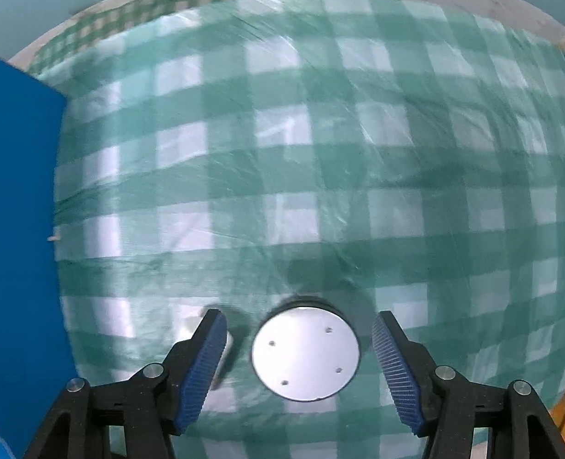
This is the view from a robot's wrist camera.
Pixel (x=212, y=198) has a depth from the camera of 6.8 inches.
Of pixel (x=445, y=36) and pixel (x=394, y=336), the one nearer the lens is pixel (x=394, y=336).
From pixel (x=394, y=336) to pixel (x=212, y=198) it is 5.1 inches.
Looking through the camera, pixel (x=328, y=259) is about 6.6 inches away.
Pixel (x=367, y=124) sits 6.5 inches from the camera.
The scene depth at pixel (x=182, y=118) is 6.8 inches.
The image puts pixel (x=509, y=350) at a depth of 6.1 inches.
